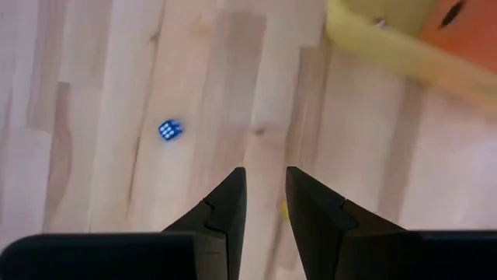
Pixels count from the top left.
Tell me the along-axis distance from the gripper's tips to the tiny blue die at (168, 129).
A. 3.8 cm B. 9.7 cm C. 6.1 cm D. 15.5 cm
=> B.
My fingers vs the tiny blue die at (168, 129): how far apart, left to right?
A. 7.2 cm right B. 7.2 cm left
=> B.
